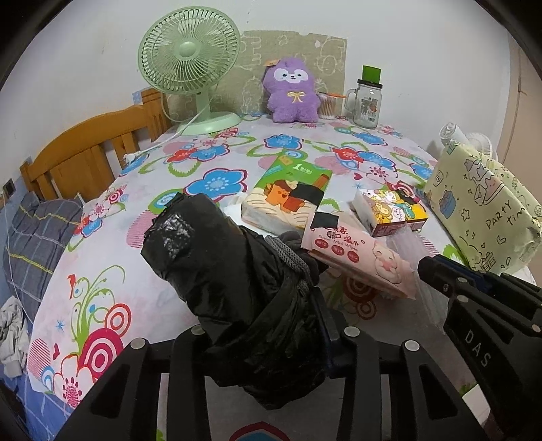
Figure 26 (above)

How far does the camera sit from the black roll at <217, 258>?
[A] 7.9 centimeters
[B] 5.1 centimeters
A
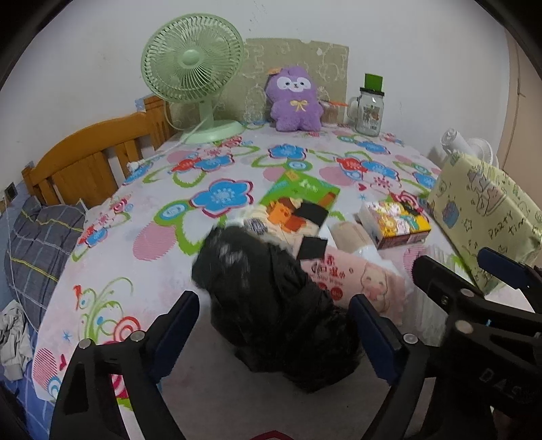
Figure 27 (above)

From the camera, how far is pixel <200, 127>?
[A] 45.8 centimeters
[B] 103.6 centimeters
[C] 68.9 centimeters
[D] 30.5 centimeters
A
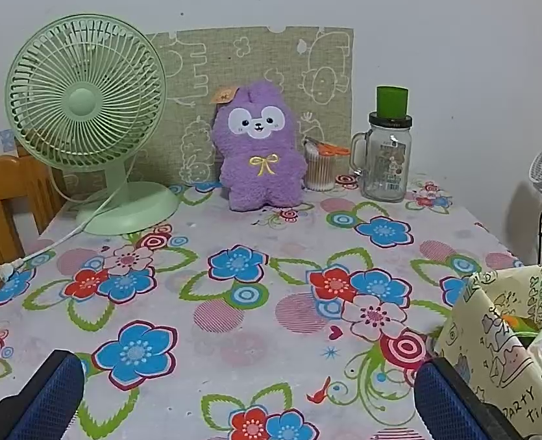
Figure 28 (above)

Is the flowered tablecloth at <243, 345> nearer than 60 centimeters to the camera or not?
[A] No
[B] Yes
B
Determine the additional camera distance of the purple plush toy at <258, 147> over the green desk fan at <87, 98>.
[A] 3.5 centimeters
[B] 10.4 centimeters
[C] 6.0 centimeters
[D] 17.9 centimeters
D
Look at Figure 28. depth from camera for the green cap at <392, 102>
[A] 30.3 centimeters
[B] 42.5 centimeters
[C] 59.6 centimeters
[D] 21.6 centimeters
C
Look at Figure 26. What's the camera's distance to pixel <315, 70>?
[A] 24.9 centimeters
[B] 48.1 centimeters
B
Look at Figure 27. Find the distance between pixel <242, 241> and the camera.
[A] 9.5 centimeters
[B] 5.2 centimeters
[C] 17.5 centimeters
A
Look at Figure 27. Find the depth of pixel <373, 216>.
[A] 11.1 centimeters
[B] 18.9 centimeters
B
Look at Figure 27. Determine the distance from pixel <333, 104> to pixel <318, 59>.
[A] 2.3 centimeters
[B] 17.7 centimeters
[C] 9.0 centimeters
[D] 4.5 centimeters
B
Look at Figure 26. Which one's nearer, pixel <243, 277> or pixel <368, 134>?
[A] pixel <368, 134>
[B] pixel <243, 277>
B
